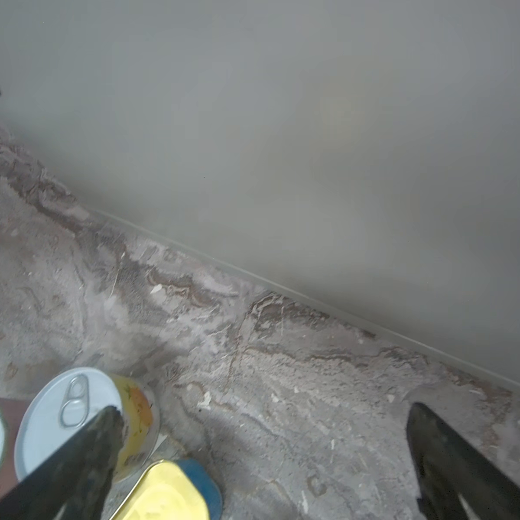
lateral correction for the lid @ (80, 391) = left
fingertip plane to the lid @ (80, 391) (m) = 0.086
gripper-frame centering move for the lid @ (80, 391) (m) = left: 0.128; down: 0.090
